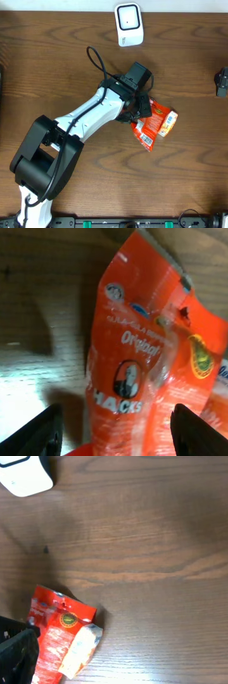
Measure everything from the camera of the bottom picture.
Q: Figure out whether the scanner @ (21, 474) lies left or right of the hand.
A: Looks like left.
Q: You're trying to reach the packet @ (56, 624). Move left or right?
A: I'd say left.
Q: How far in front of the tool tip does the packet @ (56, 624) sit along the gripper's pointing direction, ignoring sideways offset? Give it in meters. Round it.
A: 0.20 m forward.
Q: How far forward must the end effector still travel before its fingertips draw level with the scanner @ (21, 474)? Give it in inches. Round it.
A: 13 in forward.
